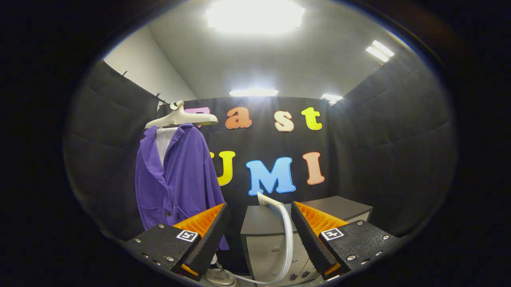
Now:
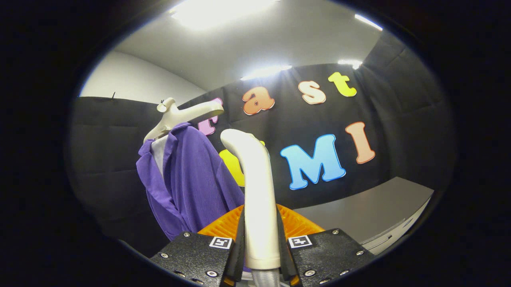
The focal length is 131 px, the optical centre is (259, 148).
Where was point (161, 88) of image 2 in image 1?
[162, 82]
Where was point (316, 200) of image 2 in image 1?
hidden
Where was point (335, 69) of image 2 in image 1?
[311, 104]
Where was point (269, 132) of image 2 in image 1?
[241, 146]
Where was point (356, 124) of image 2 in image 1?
[313, 153]
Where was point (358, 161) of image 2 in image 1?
[309, 182]
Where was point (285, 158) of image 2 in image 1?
[249, 169]
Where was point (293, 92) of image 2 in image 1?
[269, 118]
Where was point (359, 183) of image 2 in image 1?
[306, 198]
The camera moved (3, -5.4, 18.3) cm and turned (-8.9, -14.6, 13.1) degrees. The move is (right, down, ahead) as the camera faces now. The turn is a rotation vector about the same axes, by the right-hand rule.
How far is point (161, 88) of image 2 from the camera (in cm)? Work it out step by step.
In image 1: (162, 82)
Lens distortion: too large to triangulate
Estimated depth ~ 136.4 cm
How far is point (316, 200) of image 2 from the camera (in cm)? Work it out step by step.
In image 1: hidden, so can't triangulate
Estimated depth ~ 68.9 cm
